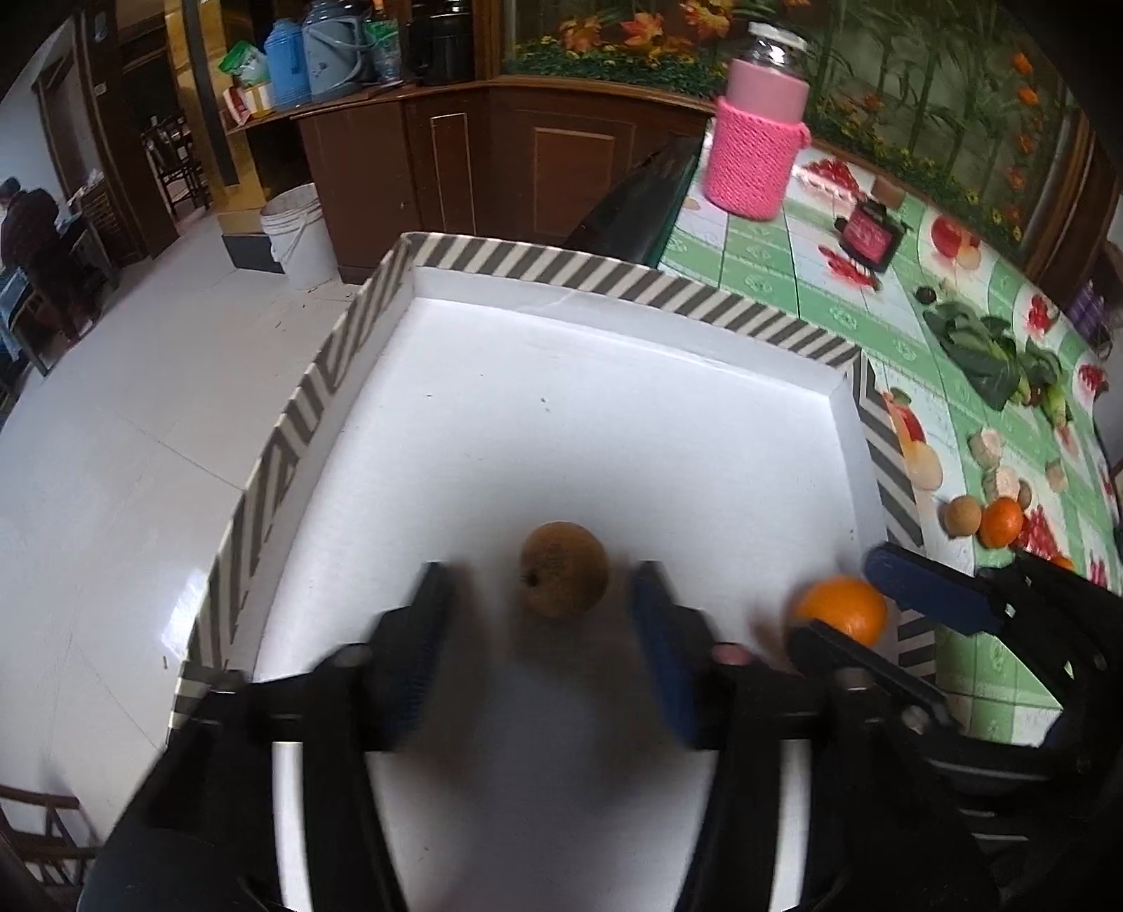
Prompt: If the arm is centered on the brown round fruit at pixel (563, 562) and needs to be centered on the bright orange at pixel (844, 602), does it move right or left in the camera view?
a. left b. right
Response: b

Prompt: To start with the leftmost of the two items in the image, which should the arm pick up, the bright orange at pixel (844, 602) or the brown round fruit at pixel (563, 562)?
a. the brown round fruit b. the bright orange
Response: a

